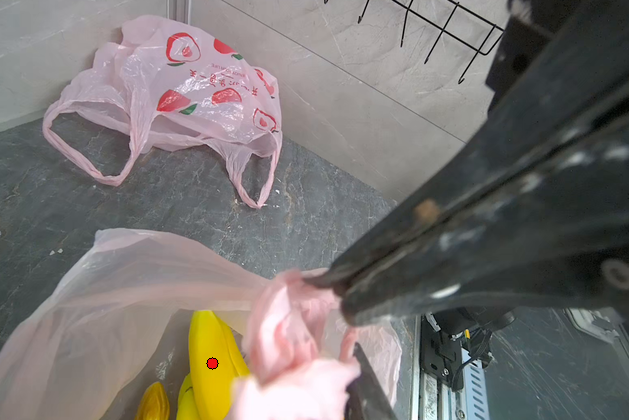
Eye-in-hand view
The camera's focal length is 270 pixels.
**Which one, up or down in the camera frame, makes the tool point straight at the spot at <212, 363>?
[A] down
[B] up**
A

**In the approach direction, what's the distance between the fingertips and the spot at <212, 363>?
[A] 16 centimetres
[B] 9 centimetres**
B

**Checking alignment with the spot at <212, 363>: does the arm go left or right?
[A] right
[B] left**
B

